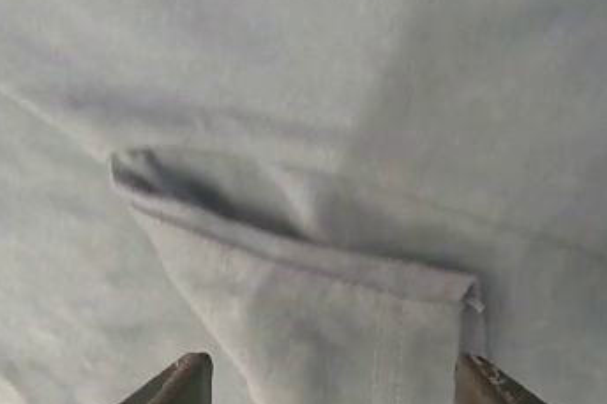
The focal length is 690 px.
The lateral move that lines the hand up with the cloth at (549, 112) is 1.9 in to the right.
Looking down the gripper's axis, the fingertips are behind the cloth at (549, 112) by 1.8 in.
